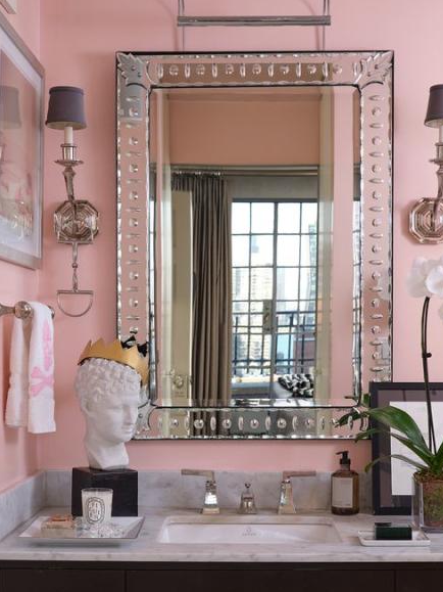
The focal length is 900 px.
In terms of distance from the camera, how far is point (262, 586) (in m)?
2.15

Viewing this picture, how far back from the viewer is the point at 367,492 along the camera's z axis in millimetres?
2637

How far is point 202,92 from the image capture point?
9.02 ft

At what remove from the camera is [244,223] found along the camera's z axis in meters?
2.69

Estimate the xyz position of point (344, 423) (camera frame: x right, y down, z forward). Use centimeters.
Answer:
(36, 37, 262)

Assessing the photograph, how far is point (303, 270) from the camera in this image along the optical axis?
2681 millimetres

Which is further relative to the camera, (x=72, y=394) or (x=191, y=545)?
(x=72, y=394)

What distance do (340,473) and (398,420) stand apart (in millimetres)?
284

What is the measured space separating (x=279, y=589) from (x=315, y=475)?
55 centimetres

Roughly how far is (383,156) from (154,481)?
3.88 ft

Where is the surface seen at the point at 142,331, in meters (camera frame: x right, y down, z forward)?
(-0.23, 0.11, 2.71)

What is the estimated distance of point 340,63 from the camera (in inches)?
108

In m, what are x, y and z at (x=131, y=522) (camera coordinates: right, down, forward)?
(-0.24, 0.60, 2.38)

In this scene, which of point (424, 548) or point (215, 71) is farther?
point (215, 71)

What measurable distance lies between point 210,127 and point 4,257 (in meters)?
0.77

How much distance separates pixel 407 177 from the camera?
2.73 meters

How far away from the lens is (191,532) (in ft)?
8.26

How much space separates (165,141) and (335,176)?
20.4 inches

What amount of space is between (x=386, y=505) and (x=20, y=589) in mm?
1022

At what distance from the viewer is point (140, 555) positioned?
2151mm

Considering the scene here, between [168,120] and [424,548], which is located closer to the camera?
[424,548]
